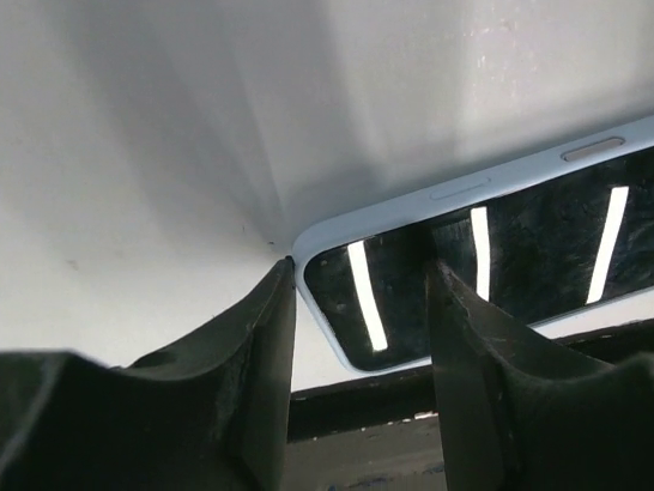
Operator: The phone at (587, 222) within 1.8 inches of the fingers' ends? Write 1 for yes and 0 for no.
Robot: 0
